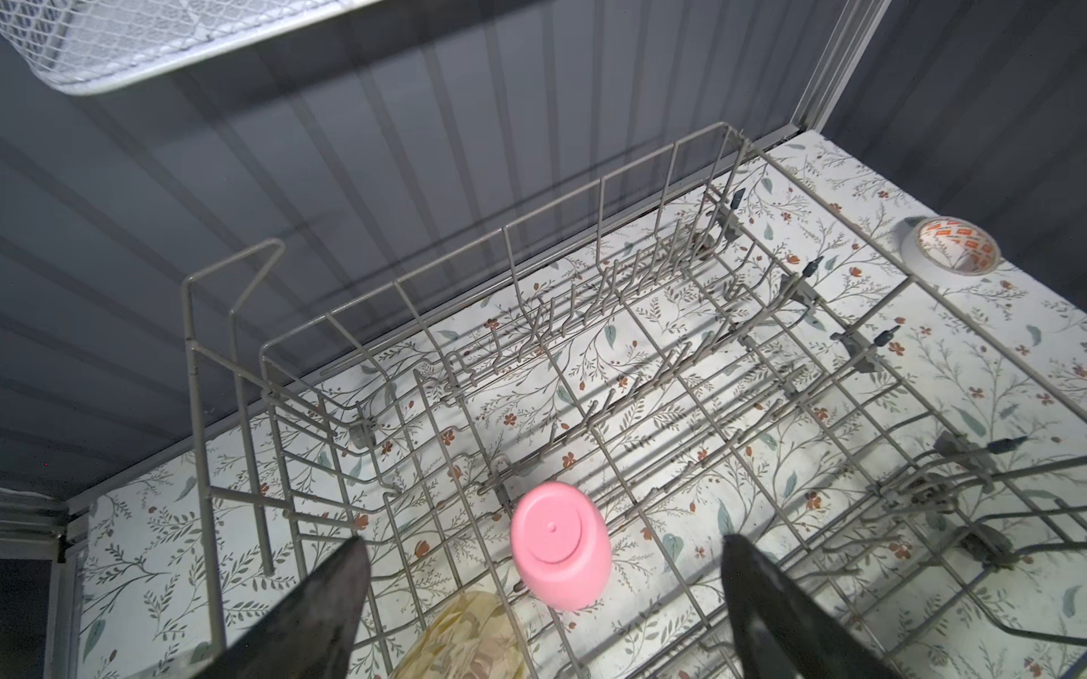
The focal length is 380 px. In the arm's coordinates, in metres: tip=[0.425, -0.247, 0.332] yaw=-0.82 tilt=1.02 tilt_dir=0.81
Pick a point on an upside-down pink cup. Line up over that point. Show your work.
Upside-down pink cup: at (559, 544)
Where the gripper would land: (569, 577)
Gap right in the picture ≈ -0.006 m
Gap up in the picture ≈ 0.017 m
Picture right, in the arm's axes = (cos(yaw), sin(yaw)) = (cos(-0.82), sin(-0.82)) = (0.682, -0.731)
Picture up, in the arm's axes = (-sin(yaw), cos(yaw)) = (0.731, 0.682)
Move = gap right · picture right + gap up · picture up = -0.006 · (0.682, -0.731) + 0.017 · (0.731, 0.682) = (0.008, 0.016) m
Target = tip + move = (0.425, -0.247) + (0.008, 0.016) = (0.433, -0.231) m
Distance to move = √(0.008² + 0.016²) = 0.018 m
Lined up before the move (within 0.02 m)? 0.018 < 0.02, so yes
